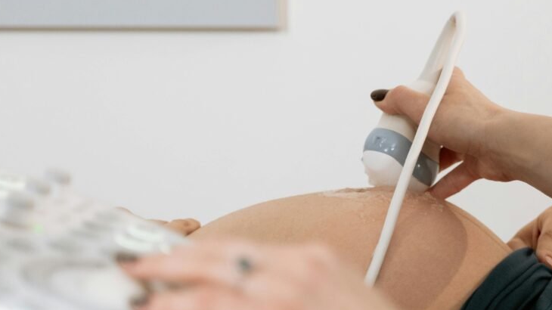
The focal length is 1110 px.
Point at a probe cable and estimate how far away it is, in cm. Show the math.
Position in the image: (419, 140)
Edge pixels: (367, 284), (462, 13)
Span in pixels = √((462 − 367)² + (284 − 13)²) = 287 px
Physical span ≈ 28.2 cm
Distance = focal length × physical span / span in pixels = 1110 × 28.2 / 287 = 109.1 cm
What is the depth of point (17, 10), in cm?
159.1
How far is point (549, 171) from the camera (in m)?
1.169
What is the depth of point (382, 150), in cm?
116.4
